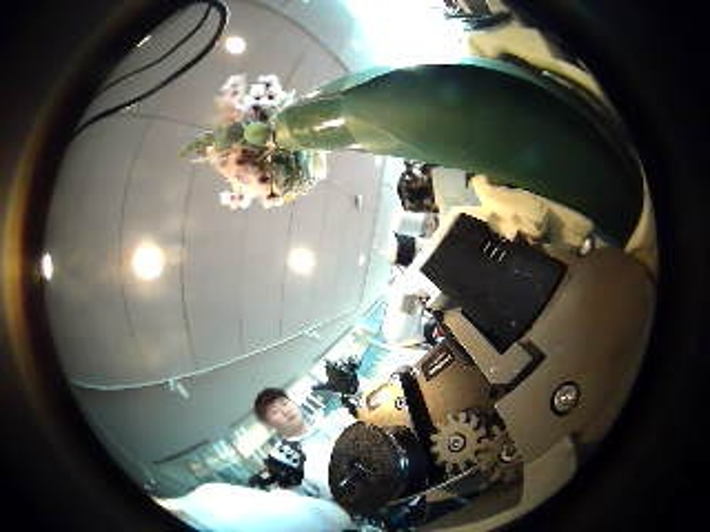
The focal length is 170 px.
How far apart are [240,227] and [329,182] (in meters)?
1.363

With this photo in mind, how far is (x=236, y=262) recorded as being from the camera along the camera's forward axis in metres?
1.407

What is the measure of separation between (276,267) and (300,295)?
0.593 metres

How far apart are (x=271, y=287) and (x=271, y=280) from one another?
7.8 cm

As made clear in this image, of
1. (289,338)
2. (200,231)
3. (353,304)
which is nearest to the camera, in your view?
(200,231)

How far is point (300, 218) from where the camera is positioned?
1.951 metres

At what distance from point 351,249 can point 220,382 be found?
2786 mm

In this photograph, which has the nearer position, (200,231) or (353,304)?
(200,231)

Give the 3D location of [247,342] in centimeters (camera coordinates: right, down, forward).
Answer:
(-115.0, 91.3, 159.7)

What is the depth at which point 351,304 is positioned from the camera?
3.418 metres

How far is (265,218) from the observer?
156.7 cm

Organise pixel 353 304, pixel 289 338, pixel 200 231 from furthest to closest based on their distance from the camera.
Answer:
pixel 353 304
pixel 289 338
pixel 200 231

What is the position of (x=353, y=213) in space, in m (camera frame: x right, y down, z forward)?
(0.081, -0.833, 2.851)

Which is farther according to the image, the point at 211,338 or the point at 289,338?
the point at 289,338

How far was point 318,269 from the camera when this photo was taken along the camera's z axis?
7.859 feet

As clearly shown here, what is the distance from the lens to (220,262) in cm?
126.6

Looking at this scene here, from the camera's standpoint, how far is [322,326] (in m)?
2.772

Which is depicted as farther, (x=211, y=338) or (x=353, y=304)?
(x=353, y=304)

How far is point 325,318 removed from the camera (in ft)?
9.003

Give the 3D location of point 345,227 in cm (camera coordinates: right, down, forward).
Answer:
(-6.9, -57.0, 272.6)

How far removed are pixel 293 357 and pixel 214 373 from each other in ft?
4.048

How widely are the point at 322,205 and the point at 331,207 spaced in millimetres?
190

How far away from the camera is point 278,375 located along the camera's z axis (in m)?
2.084
